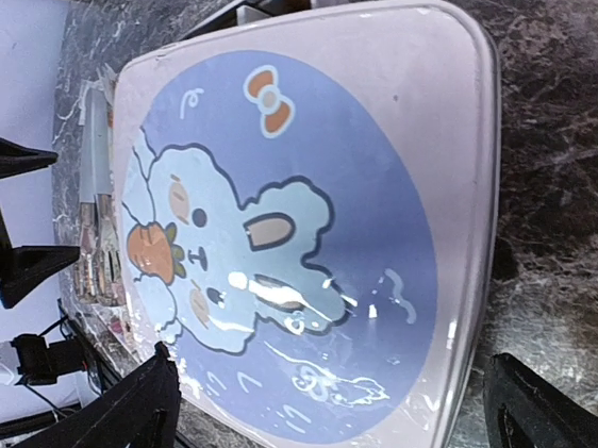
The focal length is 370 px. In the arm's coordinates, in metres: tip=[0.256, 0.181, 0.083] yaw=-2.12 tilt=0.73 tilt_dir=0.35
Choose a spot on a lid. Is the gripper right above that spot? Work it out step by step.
Lid: at (305, 162)
Going straight down, the gripper lands at: (363, 358)
Offset right in the image ≈ -0.016 m
Offset up in the image ≈ 0.061 m
Image right, in the arm's axes = (cos(yaw), sin(yaw)) = (cos(-2.12), sin(-2.12)) = (-0.522, -0.853)
Image up, in the arm's axes = (-sin(yaw), cos(yaw)) = (0.853, -0.522)
Move = offset right × image right + offset up × image up = -0.016 × (-0.522, -0.853) + 0.061 × (0.853, -0.522) = (0.060, -0.018) m
New position = tip + move = (0.256, 0.181) + (0.060, -0.018) = (0.316, 0.163) m
Length of the move = √(0.060² + (-0.018)²) = 0.063 m
Lined up (within 0.02 m)? 0.063 ≥ 0.02, so no
